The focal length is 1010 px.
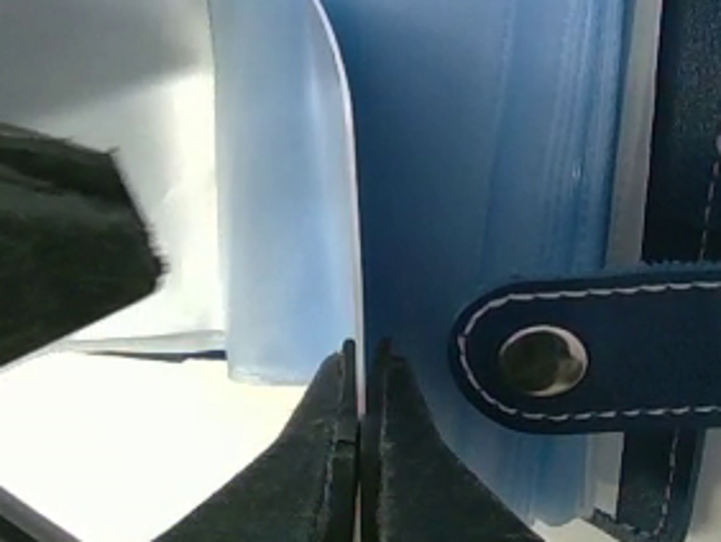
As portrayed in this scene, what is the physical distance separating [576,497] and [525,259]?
0.038 m

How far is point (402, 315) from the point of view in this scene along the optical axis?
0.480 feet

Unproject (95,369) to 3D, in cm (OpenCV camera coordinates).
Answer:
(-6.5, 2.4, 25.3)

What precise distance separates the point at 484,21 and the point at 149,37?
0.061 m

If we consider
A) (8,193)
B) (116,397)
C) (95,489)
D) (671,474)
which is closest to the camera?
(8,193)

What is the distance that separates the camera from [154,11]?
0.158 metres

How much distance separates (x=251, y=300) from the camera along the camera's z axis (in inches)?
6.99

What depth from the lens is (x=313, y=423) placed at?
11.4cm

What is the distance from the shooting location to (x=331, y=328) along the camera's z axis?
0.171 metres

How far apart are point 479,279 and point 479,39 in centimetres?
3.2

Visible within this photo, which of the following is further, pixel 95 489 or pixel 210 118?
pixel 95 489

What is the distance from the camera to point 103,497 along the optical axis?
28.2 centimetres

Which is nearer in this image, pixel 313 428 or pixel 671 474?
pixel 313 428

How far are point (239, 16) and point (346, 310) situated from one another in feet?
0.165

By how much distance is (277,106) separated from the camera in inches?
6.30

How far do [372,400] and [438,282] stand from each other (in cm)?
2.4

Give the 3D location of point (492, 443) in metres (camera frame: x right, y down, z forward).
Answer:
(0.018, 0.024, 0.140)

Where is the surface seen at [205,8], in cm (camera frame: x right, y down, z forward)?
(-2.4, -4.1, 15.9)

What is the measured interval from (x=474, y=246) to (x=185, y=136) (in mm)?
63

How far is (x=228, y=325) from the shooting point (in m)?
0.184

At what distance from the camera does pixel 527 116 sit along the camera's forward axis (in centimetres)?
12.3

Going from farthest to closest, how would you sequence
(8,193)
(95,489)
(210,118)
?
(95,489) > (210,118) > (8,193)

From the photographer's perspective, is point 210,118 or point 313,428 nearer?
point 313,428
